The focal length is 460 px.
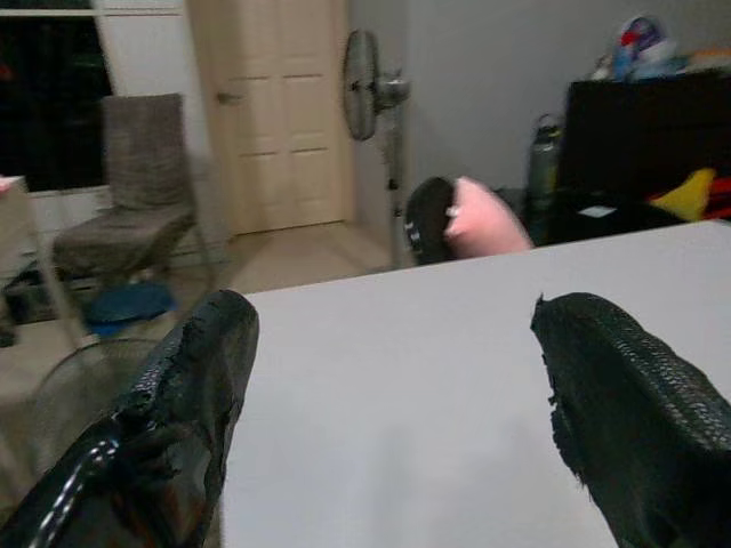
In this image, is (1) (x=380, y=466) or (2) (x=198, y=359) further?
(1) (x=380, y=466)

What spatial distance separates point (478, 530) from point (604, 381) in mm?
218

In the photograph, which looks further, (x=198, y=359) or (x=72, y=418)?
(x=72, y=418)

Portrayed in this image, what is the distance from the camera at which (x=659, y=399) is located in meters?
0.06

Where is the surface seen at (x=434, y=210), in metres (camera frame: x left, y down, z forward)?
(-0.133, -0.112, 0.888)

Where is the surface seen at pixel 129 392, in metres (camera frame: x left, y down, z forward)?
(0.033, 0.017, 0.064)

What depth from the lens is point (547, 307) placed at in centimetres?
9.6

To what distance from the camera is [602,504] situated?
7.8 cm

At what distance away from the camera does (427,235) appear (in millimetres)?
838

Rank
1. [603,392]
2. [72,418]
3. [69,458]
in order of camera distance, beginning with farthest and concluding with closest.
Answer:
[72,418] → [603,392] → [69,458]

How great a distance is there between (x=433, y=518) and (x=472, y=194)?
75.2 centimetres

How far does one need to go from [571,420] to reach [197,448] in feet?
0.22

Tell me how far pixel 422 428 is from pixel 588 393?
0.26m

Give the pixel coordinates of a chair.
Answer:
[142,194]

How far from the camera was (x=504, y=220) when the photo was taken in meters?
0.90

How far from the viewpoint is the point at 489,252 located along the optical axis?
870 millimetres

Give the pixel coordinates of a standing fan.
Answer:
[368, 67]

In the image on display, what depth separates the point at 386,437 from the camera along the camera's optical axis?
0.32 meters

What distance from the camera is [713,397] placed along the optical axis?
6.3cm
